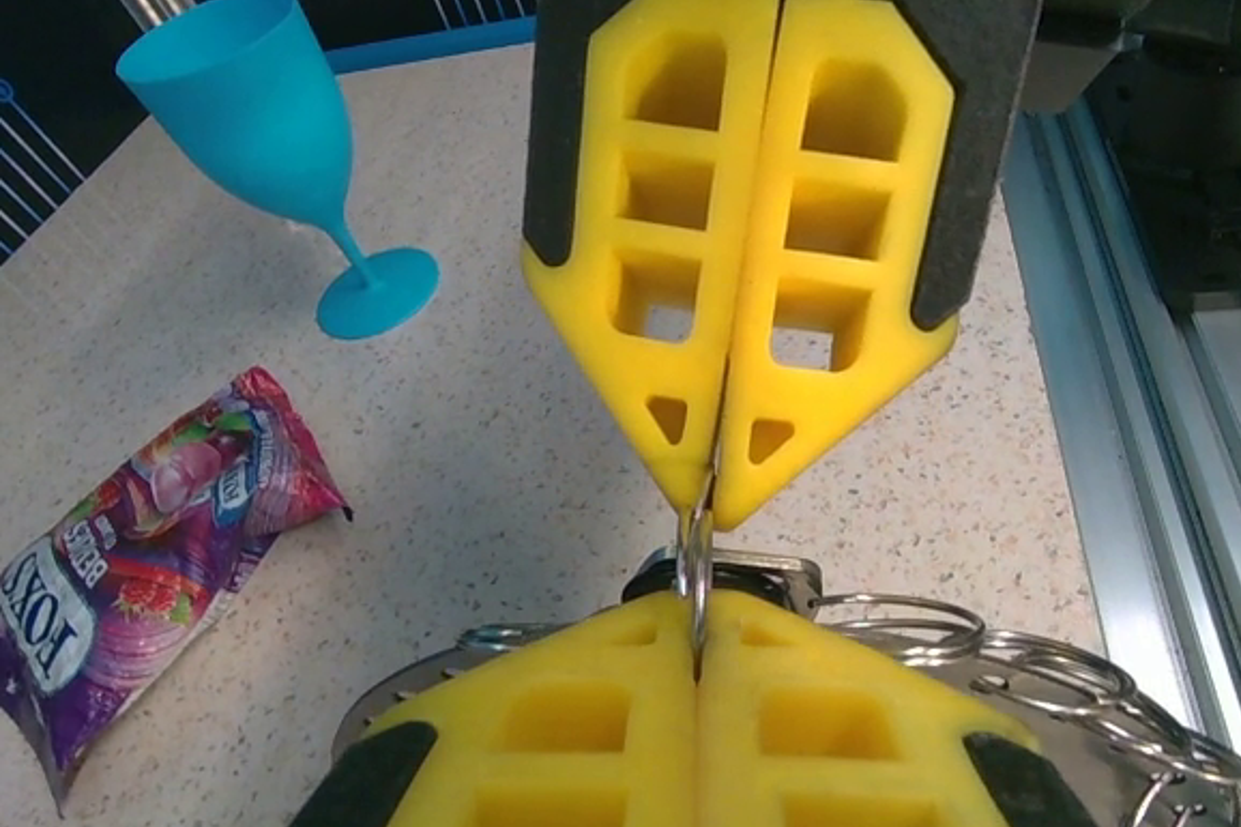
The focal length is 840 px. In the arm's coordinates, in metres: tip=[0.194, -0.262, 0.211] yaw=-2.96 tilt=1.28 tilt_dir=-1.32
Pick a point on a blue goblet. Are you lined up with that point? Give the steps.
Blue goblet: pixel (230, 76)
Where the gripper would land if lowered straight down: below the image
Offset right in the image ≈ -0.208 m
Offset up in the image ≈ 0.279 m
Image right, in the arm's axes = (cos(yaw), sin(yaw)) = (cos(-2.96), sin(-2.96)) = (-0.984, -0.181)
Image up, in the arm's axes = (-sin(yaw), cos(yaw)) = (0.181, -0.984)
Move = offset right × image right + offset up × image up = -0.208 × (-0.984, -0.181) + 0.279 × (0.181, -0.984) = (0.255, -0.237) m
New position = tip + move = (0.194, -0.262) + (0.255, -0.237) = (0.449, -0.499) m
Length of the move = √(0.255² + (-0.237)²) = 0.348 m
Lined up (within 0.02 m)? 0.348 ≥ 0.02, so no
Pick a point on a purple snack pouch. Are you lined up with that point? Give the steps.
Purple snack pouch: pixel (136, 572)
Where the gripper would land if lowered straight down: below the image
Offset right in the image ≈ -0.263 m
Offset up in the image ≈ 0.124 m
Image right, in the arm's axes = (cos(yaw), sin(yaw)) = (cos(-2.96), sin(-2.96)) = (-0.984, -0.181)
Image up, in the arm's axes = (-sin(yaw), cos(yaw)) = (0.181, -0.984)
Move = offset right × image right + offset up × image up = -0.263 × (-0.984, -0.181) + 0.124 × (0.181, -0.984) = (0.281, -0.074) m
New position = tip + move = (0.194, -0.262) + (0.281, -0.074) = (0.475, -0.336) m
Length of the move = √(0.281² + (-0.074)²) = 0.291 m
Lined up (within 0.02 m)? 0.291 ≥ 0.02, so no
